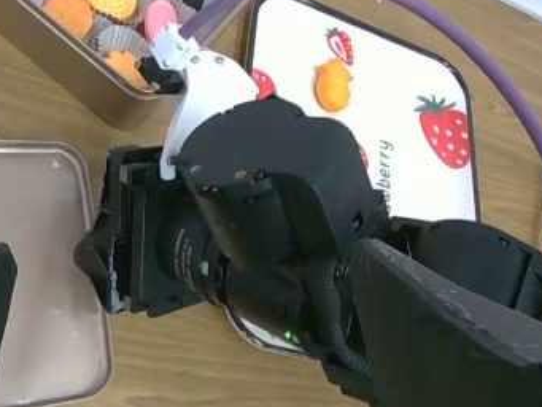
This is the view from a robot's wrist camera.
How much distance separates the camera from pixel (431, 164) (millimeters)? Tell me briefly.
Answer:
Roughly 651 millimetres.
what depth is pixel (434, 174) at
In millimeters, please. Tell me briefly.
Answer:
It's about 649 millimetres away.
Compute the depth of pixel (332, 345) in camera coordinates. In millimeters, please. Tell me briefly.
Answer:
Somewhere near 260 millimetres.
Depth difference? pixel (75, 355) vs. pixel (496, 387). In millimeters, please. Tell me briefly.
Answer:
Roughly 326 millimetres.
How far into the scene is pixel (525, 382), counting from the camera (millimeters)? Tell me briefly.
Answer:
Approximately 80 millimetres.
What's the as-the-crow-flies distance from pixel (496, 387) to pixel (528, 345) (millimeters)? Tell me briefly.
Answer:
It's about 8 millimetres.
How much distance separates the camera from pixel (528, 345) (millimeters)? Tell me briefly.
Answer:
91 millimetres.
